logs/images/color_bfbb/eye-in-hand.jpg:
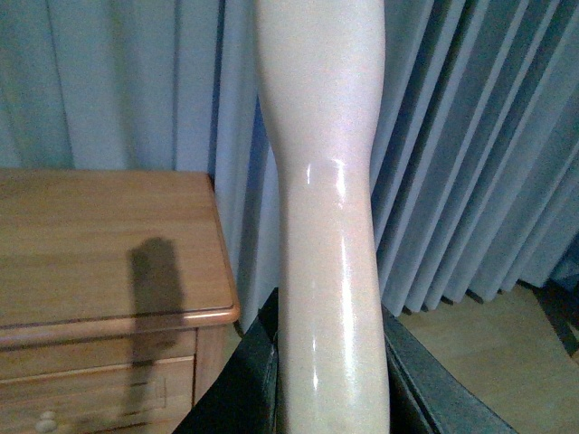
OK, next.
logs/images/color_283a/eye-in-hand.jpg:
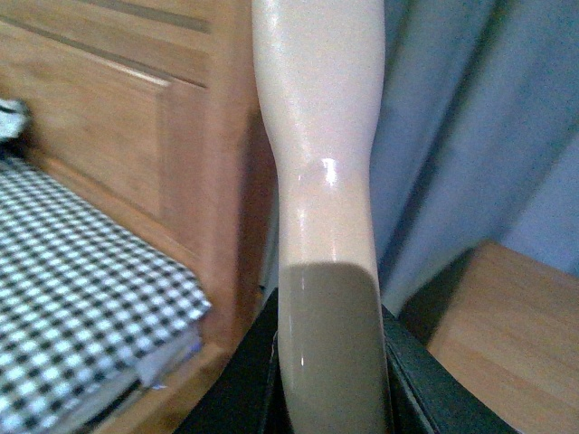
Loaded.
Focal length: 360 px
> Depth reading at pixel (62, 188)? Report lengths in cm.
Roughly 66 centimetres from the viewpoint.
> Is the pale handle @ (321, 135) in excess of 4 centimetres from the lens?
Yes
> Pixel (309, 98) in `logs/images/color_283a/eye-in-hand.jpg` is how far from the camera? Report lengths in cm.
About 9 centimetres.
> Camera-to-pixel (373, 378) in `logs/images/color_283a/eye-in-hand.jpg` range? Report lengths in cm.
It's 7 centimetres away.
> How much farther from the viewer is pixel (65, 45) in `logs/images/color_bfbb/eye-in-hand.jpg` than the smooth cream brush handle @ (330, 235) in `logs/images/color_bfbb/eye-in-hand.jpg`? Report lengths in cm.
About 54 centimetres further away.
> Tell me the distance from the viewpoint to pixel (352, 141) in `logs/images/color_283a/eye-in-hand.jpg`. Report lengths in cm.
The depth is 9 centimetres.
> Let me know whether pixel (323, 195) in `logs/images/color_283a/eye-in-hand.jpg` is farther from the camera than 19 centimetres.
No
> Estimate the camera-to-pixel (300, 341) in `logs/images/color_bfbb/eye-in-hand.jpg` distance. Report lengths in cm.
I'd estimate 7 centimetres.
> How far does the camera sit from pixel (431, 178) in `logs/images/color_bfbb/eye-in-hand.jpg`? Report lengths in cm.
Roughly 100 centimetres.
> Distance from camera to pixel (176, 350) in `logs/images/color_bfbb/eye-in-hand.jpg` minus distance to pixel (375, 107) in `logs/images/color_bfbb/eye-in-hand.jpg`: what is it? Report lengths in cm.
The gap is 42 centimetres.
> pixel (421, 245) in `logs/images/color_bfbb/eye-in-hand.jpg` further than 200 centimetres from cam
No
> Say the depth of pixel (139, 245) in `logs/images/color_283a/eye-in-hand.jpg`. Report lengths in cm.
It's roughly 55 centimetres from the lens.
